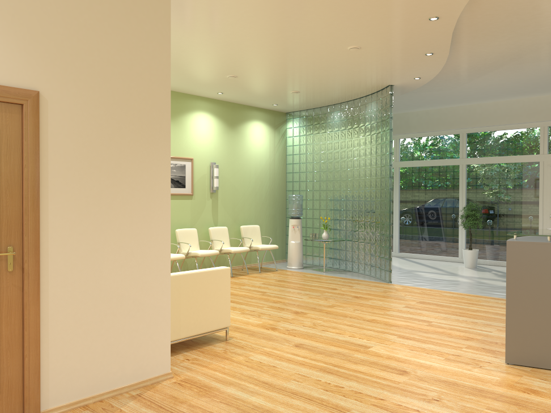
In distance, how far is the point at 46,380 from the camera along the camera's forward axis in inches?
129

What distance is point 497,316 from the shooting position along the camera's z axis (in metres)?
6.16

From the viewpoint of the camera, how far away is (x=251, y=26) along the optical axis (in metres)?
5.60

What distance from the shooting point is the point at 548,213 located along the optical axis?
10162mm

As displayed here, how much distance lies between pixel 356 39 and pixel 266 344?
370cm

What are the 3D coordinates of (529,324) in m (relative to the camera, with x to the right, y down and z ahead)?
(2.16, 1.01, 4.32)

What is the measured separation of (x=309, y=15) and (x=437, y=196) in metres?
7.54

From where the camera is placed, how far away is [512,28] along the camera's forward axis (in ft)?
20.0

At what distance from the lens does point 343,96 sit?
9458 millimetres

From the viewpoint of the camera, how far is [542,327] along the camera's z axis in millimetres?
4273

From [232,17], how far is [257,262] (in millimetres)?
6217

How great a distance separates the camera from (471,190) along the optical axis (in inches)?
441

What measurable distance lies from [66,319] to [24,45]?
5.91ft

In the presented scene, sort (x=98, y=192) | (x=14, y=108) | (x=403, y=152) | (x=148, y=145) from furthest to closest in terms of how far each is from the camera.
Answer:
(x=403, y=152)
(x=148, y=145)
(x=98, y=192)
(x=14, y=108)

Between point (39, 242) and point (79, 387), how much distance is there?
3.44 feet

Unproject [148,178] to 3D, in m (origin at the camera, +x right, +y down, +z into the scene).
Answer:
(-0.97, -0.22, 3.83)

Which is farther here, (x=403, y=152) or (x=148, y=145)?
(x=403, y=152)

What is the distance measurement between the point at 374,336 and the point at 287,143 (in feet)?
21.9

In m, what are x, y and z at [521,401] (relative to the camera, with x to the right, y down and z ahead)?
(1.75, 1.39, 3.60)

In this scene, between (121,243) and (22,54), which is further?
(121,243)

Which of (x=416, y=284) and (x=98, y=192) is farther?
(x=416, y=284)

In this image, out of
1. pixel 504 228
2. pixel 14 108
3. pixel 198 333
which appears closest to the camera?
pixel 14 108

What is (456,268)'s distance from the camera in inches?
411
